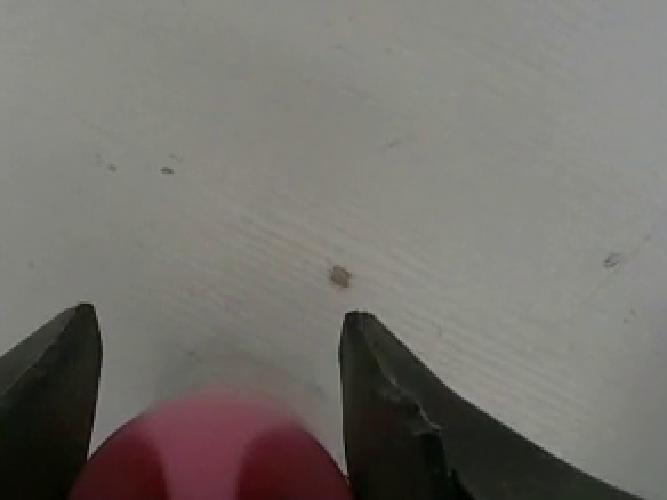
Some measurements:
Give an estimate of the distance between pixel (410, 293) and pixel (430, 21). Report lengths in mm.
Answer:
76
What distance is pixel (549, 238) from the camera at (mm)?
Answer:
248
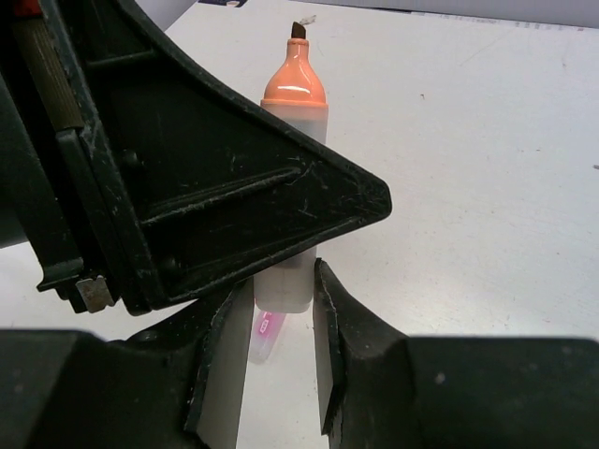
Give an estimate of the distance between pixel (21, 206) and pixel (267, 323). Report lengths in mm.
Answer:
273
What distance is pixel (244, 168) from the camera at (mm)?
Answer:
107
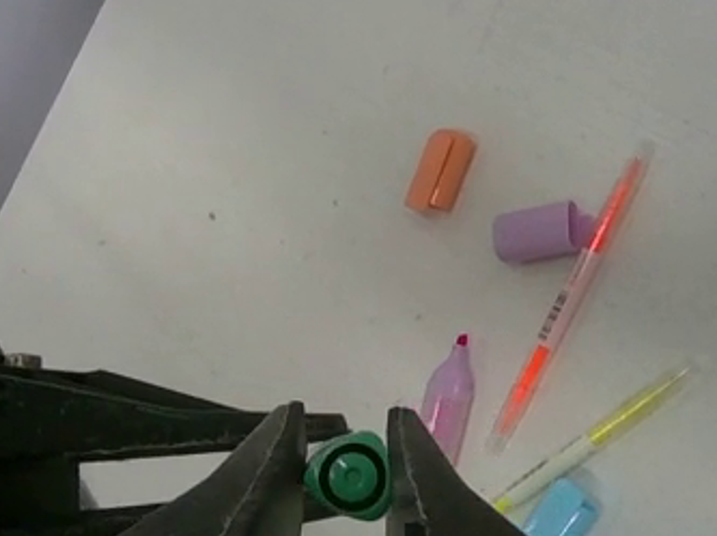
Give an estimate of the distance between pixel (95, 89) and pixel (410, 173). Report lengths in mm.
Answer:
336
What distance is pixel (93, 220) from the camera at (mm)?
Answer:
647
